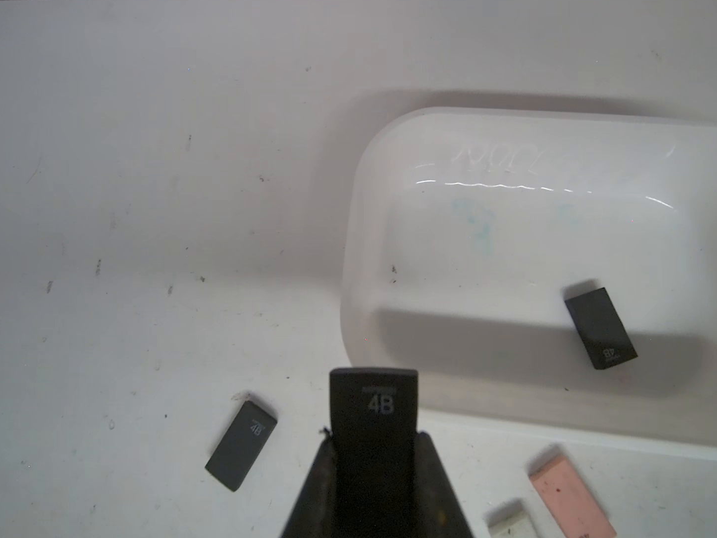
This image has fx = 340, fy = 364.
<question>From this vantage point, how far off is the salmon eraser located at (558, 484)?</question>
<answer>199 mm</answer>
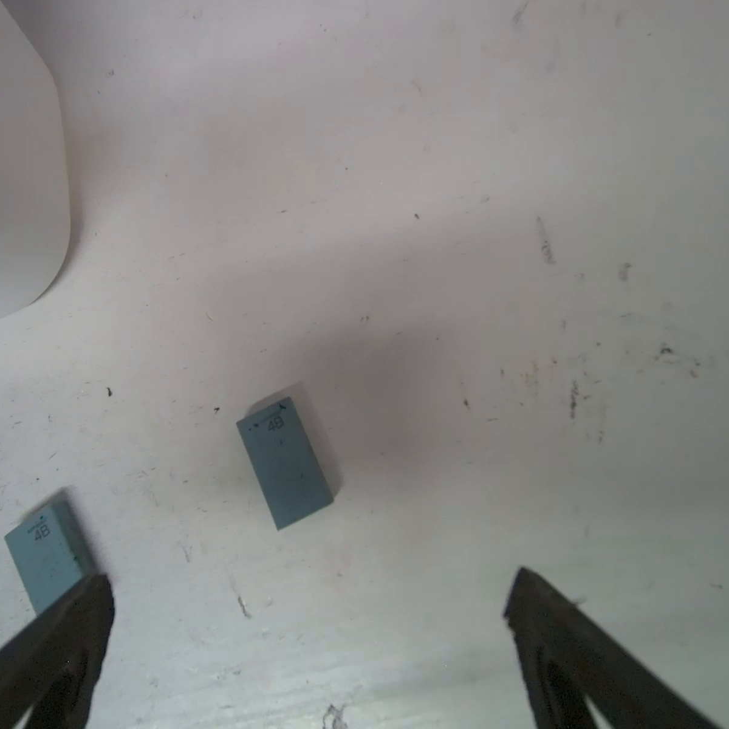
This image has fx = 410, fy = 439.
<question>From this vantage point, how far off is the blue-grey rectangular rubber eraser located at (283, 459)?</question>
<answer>167 mm</answer>
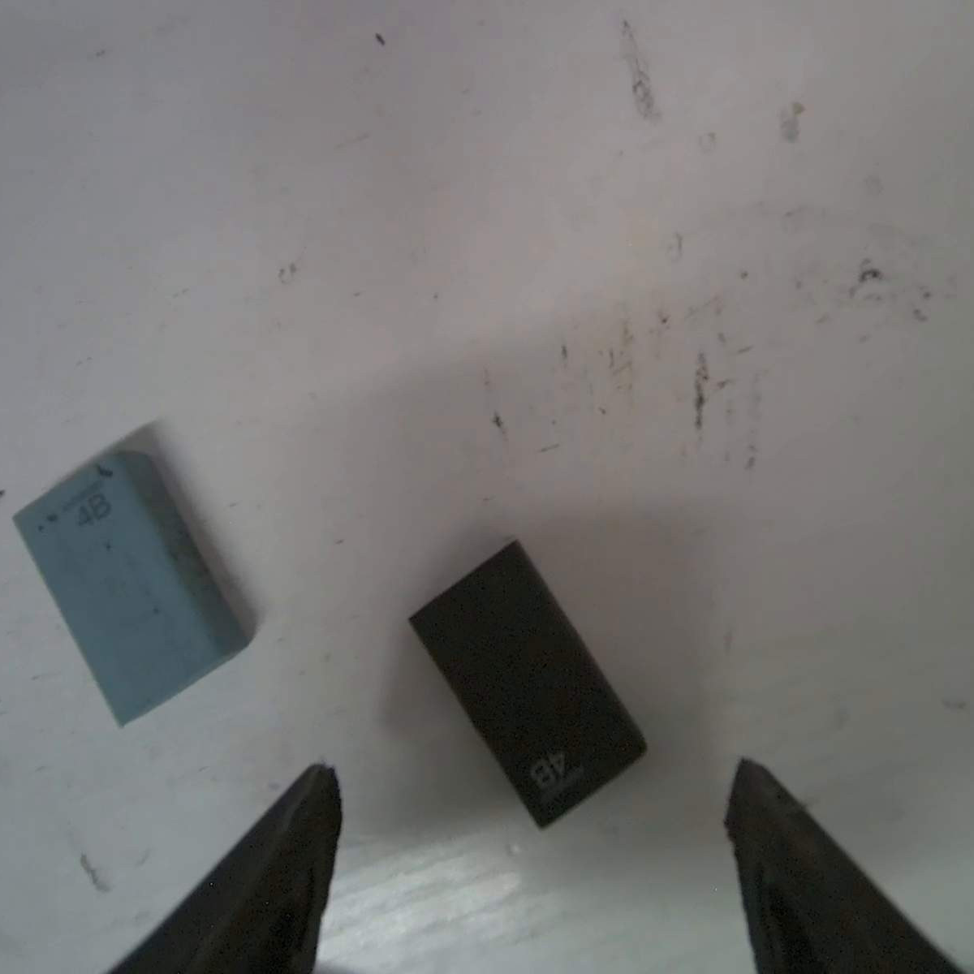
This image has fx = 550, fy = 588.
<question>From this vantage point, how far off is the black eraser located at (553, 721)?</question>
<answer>103 mm</answer>
